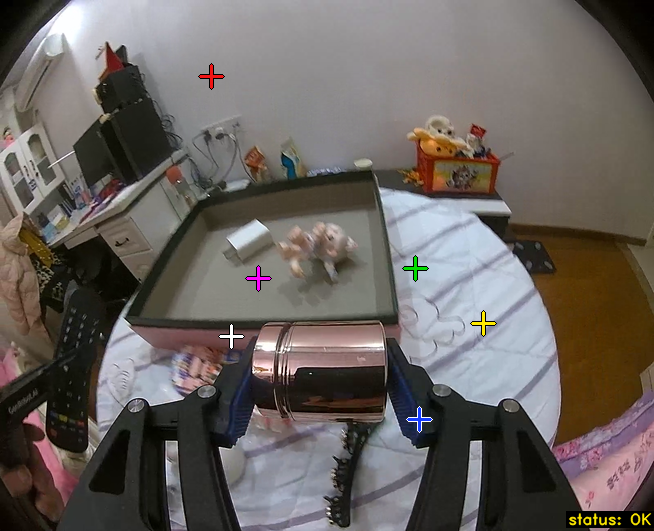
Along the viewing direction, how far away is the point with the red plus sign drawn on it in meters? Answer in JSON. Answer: {"answer_m": 0.792}
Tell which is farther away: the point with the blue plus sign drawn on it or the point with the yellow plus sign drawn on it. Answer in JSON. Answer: {"answer": "point with the yellow plus sign drawn on it"}
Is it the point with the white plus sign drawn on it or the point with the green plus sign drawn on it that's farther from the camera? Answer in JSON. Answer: {"answer": "point with the green plus sign drawn on it"}
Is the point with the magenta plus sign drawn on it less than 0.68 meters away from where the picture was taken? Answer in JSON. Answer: {"answer": true}
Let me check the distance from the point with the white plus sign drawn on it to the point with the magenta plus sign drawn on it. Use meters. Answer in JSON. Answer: {"answer_m": 0.103}
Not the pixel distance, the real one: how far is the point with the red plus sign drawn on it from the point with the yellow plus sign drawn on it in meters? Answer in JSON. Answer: {"answer_m": 1.323}
